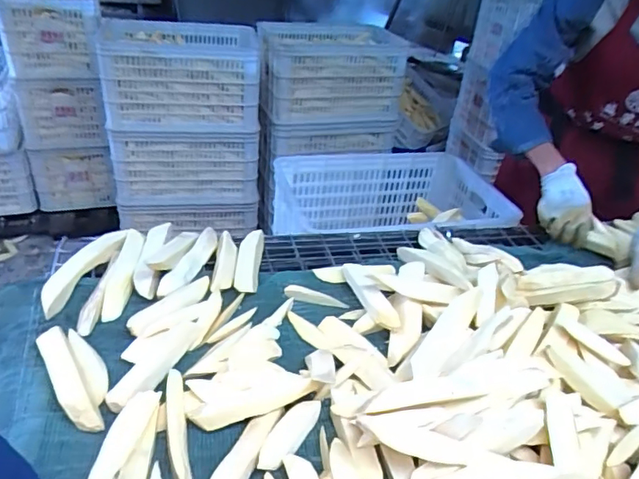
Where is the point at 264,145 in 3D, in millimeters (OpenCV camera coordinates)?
(-208, -354, 1974)

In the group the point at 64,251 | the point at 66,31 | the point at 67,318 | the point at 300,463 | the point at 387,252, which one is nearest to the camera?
the point at 300,463

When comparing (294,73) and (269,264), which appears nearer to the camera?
(269,264)

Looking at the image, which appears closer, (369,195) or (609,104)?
(609,104)

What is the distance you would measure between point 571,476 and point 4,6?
7.124 feet

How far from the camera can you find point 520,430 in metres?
0.571

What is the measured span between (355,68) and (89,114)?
1044mm

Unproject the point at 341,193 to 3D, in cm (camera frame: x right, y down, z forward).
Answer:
(6.0, -12.2, 139.9)

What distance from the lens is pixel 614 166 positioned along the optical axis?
42.19 inches

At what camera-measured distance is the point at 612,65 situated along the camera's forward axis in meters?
0.955

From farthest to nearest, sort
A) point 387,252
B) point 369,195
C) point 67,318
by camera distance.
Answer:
point 369,195
point 387,252
point 67,318

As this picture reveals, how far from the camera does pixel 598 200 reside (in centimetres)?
114.5

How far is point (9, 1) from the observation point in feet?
5.977

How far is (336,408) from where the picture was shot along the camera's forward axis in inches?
24.58

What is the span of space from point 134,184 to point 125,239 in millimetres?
1087

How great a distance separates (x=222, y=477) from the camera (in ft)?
1.762

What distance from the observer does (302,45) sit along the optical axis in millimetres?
1816

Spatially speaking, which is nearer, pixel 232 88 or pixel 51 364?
pixel 51 364

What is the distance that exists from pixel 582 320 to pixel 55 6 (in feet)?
6.512

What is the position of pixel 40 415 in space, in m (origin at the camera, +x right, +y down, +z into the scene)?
(-0.314, 0.198, 0.591)

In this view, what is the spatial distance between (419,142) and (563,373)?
133.9 centimetres

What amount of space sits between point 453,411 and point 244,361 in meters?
0.263

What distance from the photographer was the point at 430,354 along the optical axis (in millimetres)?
717
